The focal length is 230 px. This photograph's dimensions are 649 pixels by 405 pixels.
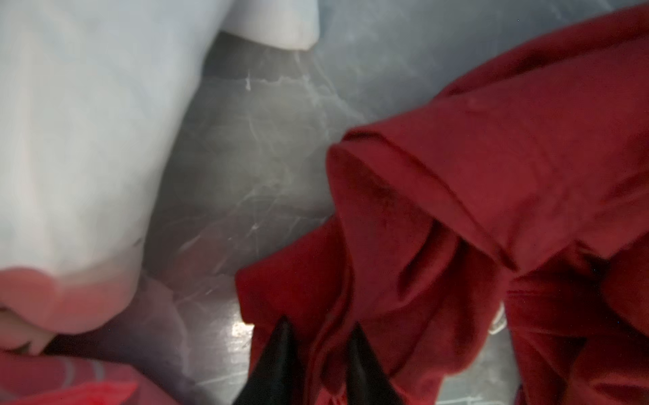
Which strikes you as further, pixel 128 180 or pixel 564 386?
pixel 564 386

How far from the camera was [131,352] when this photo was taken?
0.100 m

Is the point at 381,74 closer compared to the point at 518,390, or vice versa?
the point at 381,74

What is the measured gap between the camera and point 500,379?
128 mm

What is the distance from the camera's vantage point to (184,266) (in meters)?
0.098

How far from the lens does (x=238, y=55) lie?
0.090 m

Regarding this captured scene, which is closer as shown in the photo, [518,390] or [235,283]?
[235,283]

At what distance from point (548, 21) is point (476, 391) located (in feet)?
0.591

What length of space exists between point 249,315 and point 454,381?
0.382ft

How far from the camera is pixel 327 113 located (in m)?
0.097

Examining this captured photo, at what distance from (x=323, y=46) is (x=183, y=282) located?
0.111 m

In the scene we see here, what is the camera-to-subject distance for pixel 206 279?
0.100 m

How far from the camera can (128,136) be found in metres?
0.047

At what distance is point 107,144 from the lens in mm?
46

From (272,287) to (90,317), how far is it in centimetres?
5.6

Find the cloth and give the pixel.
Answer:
(492, 176)

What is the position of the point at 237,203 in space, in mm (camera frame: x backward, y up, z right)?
(-97, -3, -34)

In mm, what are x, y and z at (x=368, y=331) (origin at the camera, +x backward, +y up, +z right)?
(-97, -54, 22)
